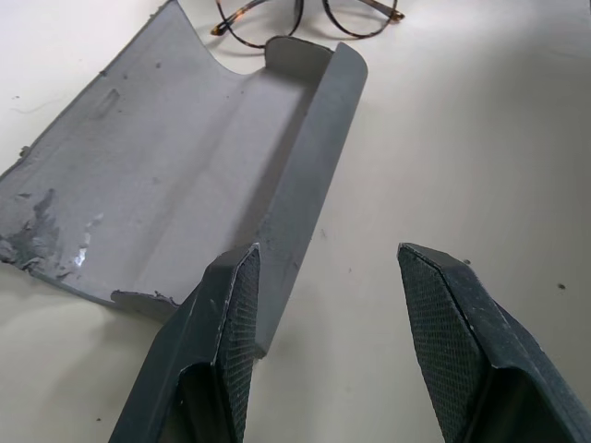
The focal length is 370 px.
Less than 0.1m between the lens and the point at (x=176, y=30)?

no

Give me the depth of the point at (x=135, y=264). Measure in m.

0.152m or so.

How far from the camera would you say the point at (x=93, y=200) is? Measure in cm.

16.2cm, roughly.

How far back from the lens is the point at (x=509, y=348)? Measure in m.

It's about 0.061m away.

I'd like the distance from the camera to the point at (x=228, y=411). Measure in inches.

That's 2.6in.

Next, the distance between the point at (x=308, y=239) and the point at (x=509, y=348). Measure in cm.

Looks like 8.7cm.

